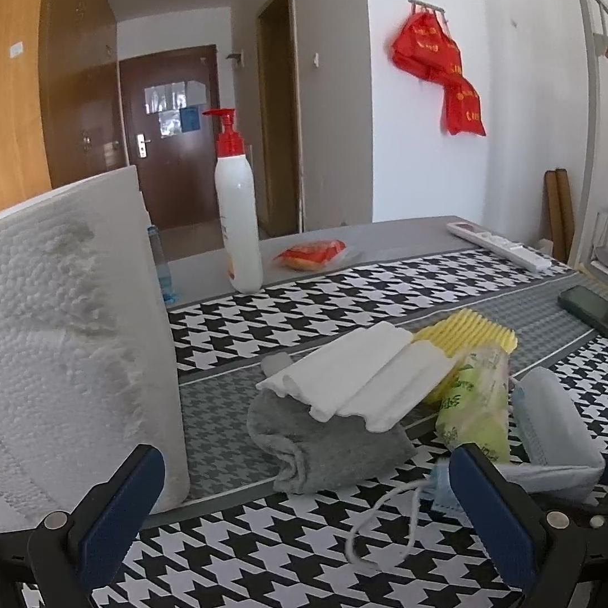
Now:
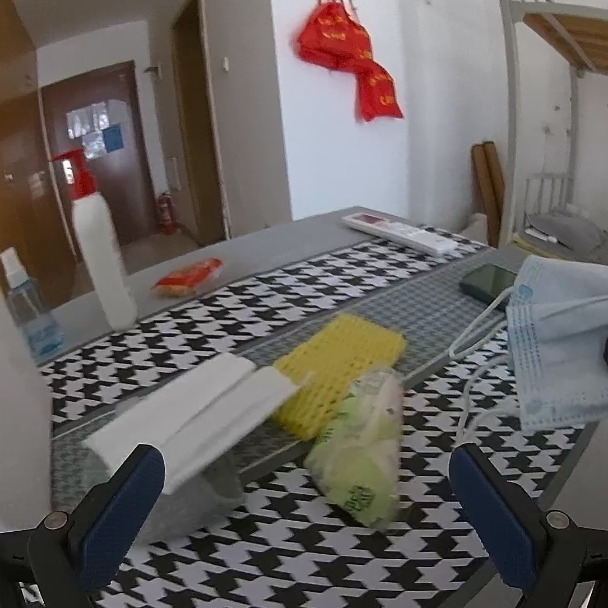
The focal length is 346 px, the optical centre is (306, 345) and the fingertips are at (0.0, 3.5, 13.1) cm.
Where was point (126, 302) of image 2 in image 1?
[256, 266]
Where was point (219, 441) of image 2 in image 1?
[408, 393]
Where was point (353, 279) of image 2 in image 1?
[468, 280]
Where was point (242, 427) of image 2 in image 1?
[423, 385]
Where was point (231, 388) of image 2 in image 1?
[401, 351]
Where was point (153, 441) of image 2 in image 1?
[350, 386]
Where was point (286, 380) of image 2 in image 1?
[441, 352]
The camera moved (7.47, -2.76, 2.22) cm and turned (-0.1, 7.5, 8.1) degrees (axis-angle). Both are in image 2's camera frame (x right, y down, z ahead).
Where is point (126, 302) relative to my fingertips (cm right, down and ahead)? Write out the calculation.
Match in image 1: (256, 266)
Lens distortion: too large to triangulate
Depth ≈ 30.8 cm
Right of the camera ≈ -17.8 cm
Down from the camera ≈ -4.2 cm
From the fingertips = (right, down, depth) - fingertips = (-17.8, -4.2, 30.8) - (0.0, 3.5, 13.1) = (-17.8, -7.7, 17.7) cm
Between the fingers? no
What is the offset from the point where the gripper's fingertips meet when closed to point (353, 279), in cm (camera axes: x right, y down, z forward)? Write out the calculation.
Match in image 1: (468, 280)
Lens distortion: too large to triangulate
Depth ≈ 36.0 cm
Right of the camera ≈ 5.1 cm
Down from the camera ≈ -6.9 cm
From the fingertips = (right, down, depth) - fingertips = (5.1, -6.9, 36.0) - (0.0, 3.5, 13.1) = (5.1, -10.4, 22.9) cm
Between the fingers? no
